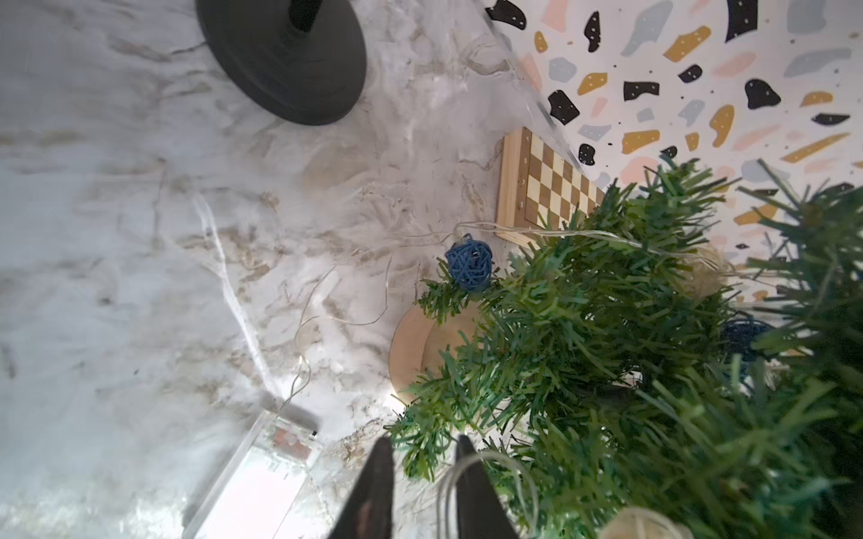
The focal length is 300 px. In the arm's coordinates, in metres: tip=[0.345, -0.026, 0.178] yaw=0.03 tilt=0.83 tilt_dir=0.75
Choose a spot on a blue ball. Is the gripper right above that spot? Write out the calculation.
Blue ball: at (469, 261)
Going straight down, the gripper lands at: (284, 361)
Error right in the image ≈ 0.075 m
Error up in the image ≈ 0.065 m
Image right, in the arm's axes = (cos(yaw), sin(yaw)) = (cos(0.03), sin(0.03)) = (1.000, 0.030)
Image up, in the arm's axes = (-sin(yaw), cos(yaw)) = (-0.030, 1.000)
Move = error right · image right + error up · image up = 0.075 · (1.000, 0.030) + 0.065 · (-0.030, 1.000) = (0.073, 0.067) m
Goal = tip + move = (0.345, -0.026) + (0.073, 0.067) = (0.418, 0.041) m
Distance to move = √(0.073² + 0.067²) = 0.099 m
Lined up (within 0.02 m)? 0.099 ≥ 0.02, so no
